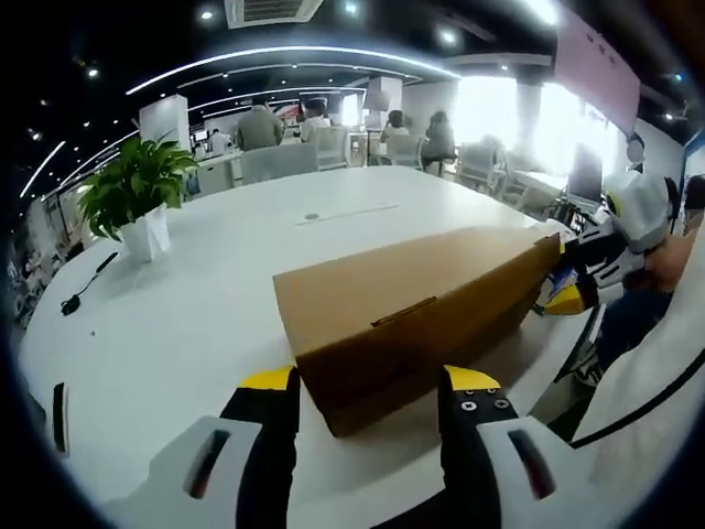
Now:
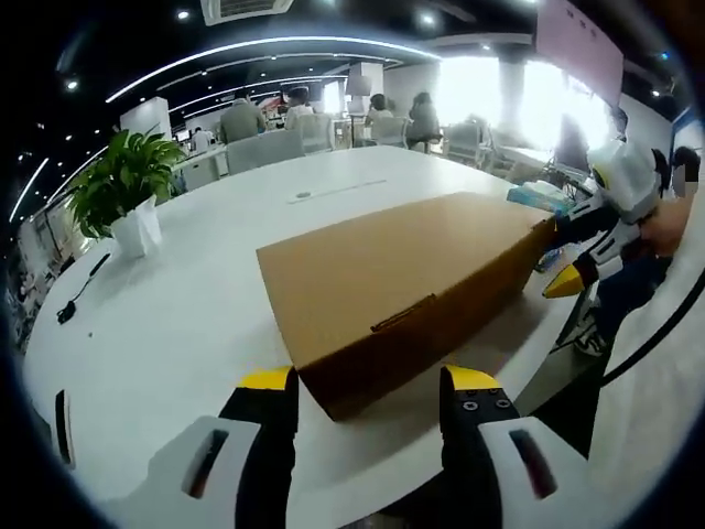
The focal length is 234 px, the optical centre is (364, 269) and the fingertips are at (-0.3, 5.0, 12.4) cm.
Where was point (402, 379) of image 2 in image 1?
[404, 399]
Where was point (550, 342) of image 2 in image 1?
[547, 376]
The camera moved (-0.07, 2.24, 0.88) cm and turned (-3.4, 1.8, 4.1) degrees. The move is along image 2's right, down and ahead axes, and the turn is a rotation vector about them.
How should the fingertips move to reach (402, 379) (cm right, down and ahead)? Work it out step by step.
Same point in image 1: (404, 399)
Lens distortion: too large to triangulate
Depth ≈ 19.2 cm
Right of the camera ≈ 3.5 cm
Down from the camera ≈ 9.9 cm
Offset = (right, down, depth) − fingertips = (3.5, 9.9, 19.2) − (-0.3, 5.0, 12.4) = (3.8, 4.9, 6.8) cm
Between the fingers? no
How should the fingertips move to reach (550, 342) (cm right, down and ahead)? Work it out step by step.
Same point in image 1: (547, 376)
Lens distortion: too large to triangulate
Depth ≈ 20.9 cm
Right of the camera ≈ 22.9 cm
Down from the camera ≈ 9.0 cm
Offset = (right, down, depth) − fingertips = (22.9, 9.0, 20.9) − (-0.3, 5.0, 12.4) = (23.2, 4.0, 8.5) cm
Between the fingers? no
